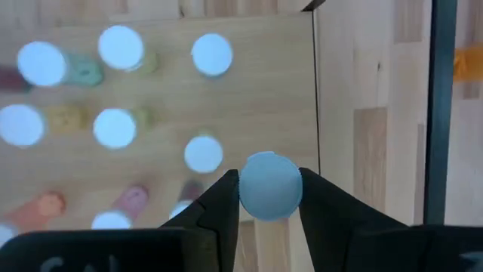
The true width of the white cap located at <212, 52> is 1.0 inches.
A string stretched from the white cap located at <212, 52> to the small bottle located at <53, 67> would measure 3.9 inches.
